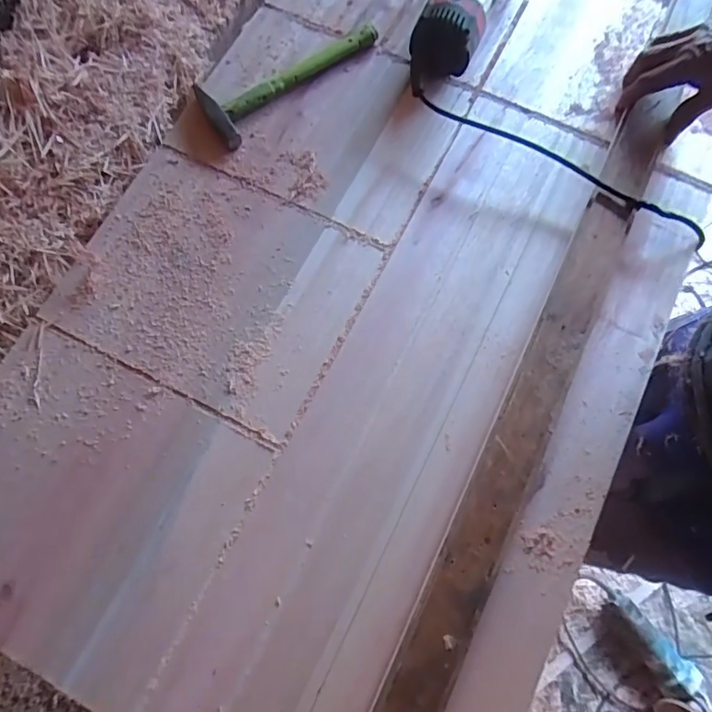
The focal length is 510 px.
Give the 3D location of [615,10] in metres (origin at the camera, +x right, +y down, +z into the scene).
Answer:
(0.335, -0.448, 0.688)

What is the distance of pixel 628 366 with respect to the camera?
0.547 m

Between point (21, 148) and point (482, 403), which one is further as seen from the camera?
point (21, 148)

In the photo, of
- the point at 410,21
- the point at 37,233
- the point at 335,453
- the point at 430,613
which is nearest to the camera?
the point at 430,613

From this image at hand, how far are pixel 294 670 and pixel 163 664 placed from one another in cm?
11.6

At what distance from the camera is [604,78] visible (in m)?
0.657

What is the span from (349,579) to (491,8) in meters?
0.675

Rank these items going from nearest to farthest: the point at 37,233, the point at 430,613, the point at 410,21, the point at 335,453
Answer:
1. the point at 430,613
2. the point at 335,453
3. the point at 37,233
4. the point at 410,21

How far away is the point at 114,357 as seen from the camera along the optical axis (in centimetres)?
52.1

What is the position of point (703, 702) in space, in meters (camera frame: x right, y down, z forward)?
(0.668, 0.669, 1.021)

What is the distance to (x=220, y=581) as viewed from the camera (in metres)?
0.468

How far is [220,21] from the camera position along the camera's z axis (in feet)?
2.307

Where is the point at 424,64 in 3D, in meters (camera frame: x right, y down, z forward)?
(0.076, -0.324, 0.579)

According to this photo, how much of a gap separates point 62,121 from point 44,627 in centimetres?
55.0

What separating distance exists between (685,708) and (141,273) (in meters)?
1.261

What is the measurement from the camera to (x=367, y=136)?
61.6 cm

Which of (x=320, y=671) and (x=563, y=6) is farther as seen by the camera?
(x=563, y=6)

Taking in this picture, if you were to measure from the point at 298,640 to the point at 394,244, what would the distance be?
0.407m

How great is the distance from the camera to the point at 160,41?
0.650 meters

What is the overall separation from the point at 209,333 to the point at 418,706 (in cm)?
39.0

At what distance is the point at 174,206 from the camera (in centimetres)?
57.3

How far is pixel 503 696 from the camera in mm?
452
